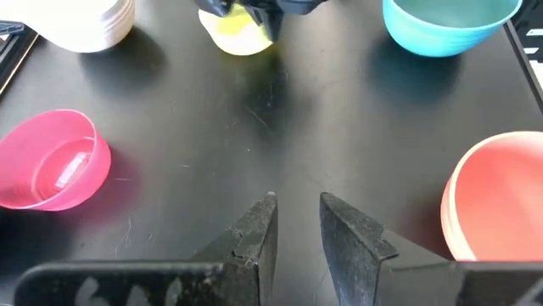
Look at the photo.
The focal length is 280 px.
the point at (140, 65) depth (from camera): 0.405 m
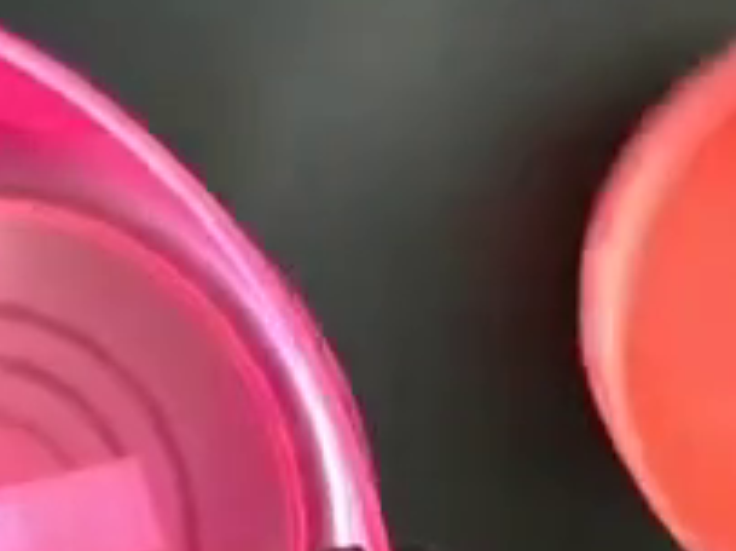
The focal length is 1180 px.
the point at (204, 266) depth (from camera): 0.131 m
